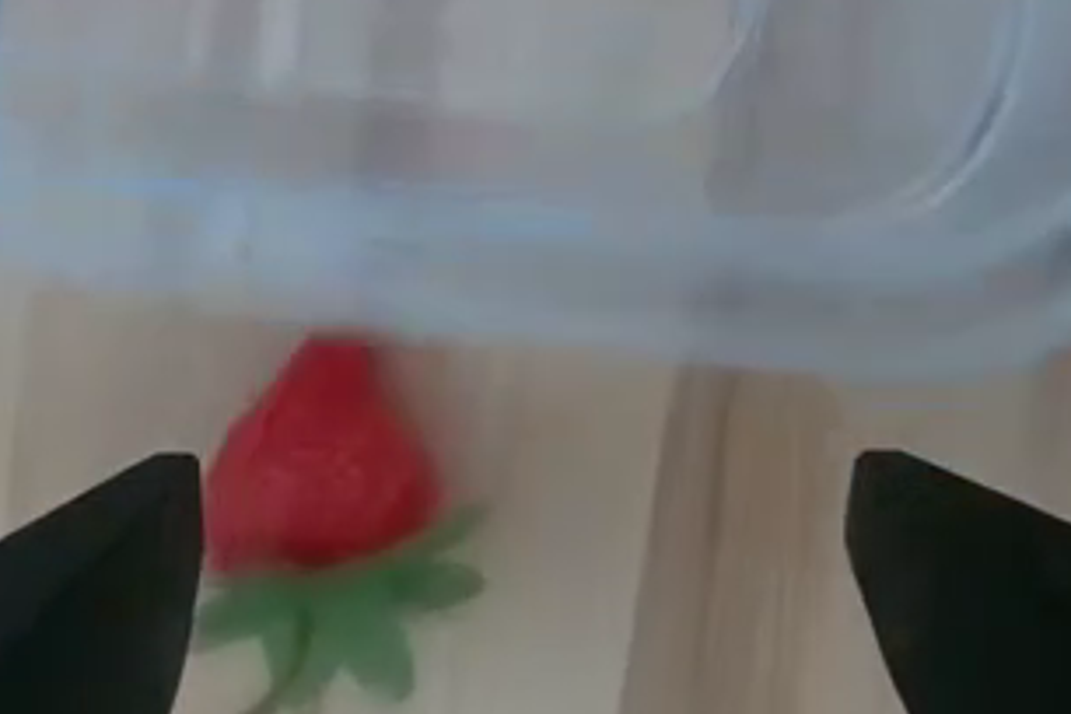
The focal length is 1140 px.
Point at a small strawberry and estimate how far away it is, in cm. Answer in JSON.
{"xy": [334, 537], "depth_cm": 15.8}
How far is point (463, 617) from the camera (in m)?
0.160
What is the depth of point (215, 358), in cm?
16.2
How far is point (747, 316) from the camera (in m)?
0.152
